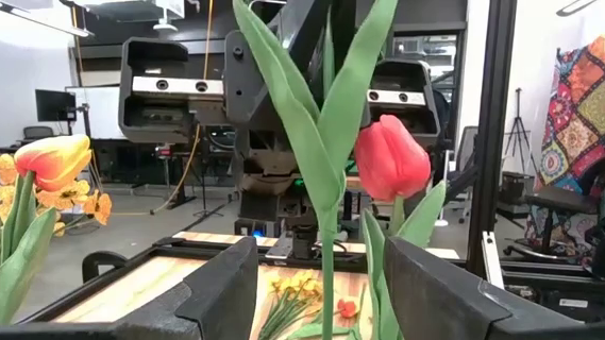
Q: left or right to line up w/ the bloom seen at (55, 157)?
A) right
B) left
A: B
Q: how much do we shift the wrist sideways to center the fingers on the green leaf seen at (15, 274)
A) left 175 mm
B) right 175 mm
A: A
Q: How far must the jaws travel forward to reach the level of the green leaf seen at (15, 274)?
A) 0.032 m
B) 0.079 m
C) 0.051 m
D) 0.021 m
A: B
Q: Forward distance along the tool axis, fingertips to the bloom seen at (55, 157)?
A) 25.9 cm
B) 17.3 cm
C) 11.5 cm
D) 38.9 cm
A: C
